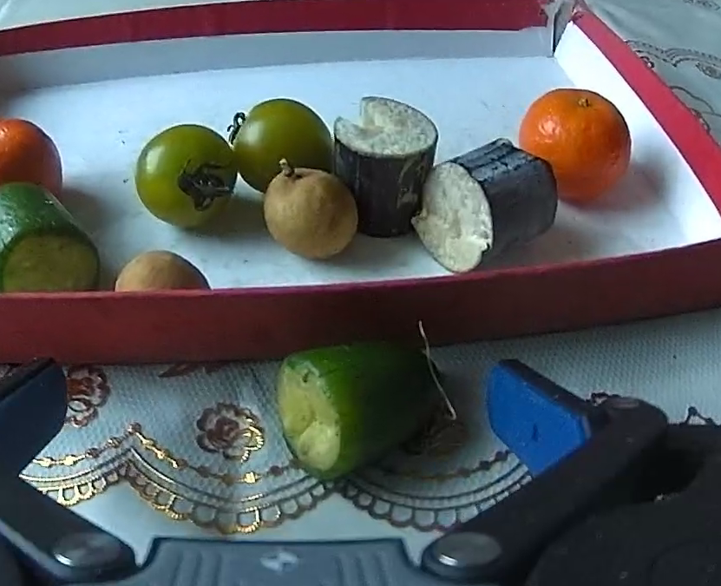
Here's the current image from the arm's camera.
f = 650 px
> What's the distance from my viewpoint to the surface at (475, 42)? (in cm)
around 31.2 centimetres
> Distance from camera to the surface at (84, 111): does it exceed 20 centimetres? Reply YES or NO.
YES
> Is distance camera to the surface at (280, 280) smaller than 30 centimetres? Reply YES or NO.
YES
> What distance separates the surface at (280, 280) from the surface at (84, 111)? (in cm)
around 14.4 centimetres
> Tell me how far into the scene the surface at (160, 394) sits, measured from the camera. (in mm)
around 171 millimetres
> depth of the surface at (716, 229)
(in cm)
around 20.7 centimetres
